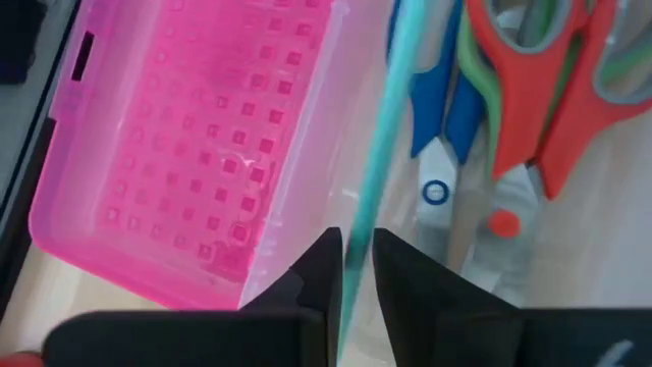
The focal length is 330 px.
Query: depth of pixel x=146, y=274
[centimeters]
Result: 17.9 cm.
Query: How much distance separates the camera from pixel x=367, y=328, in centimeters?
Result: 15.1 cm.
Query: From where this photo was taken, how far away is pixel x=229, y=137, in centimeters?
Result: 18.9 cm.
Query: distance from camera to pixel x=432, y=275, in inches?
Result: 2.8 in.
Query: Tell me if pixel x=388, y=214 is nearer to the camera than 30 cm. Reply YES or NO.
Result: YES.
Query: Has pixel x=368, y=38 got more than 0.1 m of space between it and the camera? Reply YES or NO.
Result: YES.
